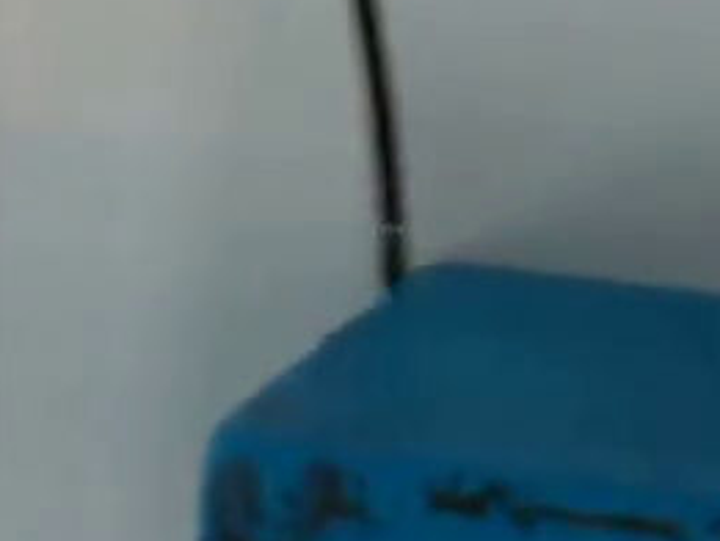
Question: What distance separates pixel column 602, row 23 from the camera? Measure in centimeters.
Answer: It's roughly 13.0 centimeters from the lens.

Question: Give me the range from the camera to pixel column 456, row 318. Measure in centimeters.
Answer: About 11.8 centimeters from the camera.

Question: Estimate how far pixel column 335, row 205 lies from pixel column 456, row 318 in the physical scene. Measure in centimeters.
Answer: ~2.4 centimeters

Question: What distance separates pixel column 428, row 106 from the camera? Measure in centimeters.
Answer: About 13.5 centimeters.

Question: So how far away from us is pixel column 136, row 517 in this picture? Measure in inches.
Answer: 5.8 inches.

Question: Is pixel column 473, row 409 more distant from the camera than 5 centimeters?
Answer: Yep

